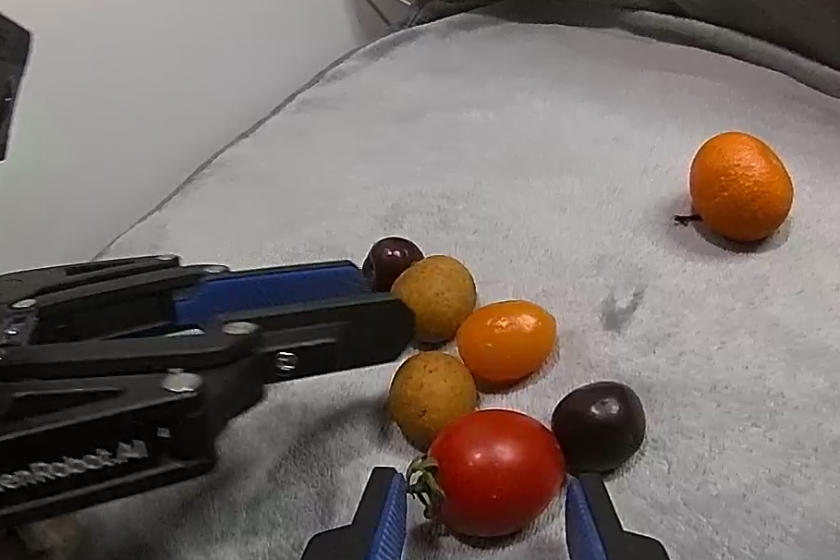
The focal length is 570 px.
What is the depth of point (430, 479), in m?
0.127
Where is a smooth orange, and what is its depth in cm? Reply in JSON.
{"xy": [739, 178], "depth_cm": 16.2}
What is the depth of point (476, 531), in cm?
13.0
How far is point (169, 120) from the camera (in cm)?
30.2
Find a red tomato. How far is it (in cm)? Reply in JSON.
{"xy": [498, 462], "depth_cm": 12.5}
